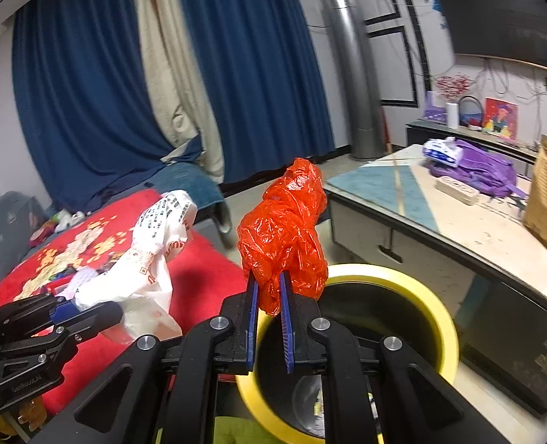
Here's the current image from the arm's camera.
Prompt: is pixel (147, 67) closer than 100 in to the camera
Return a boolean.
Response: true

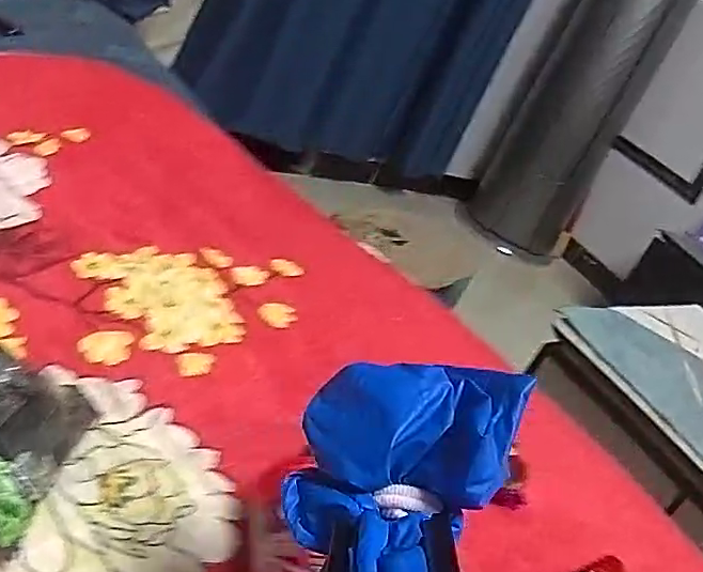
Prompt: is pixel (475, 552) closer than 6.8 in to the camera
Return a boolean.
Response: false

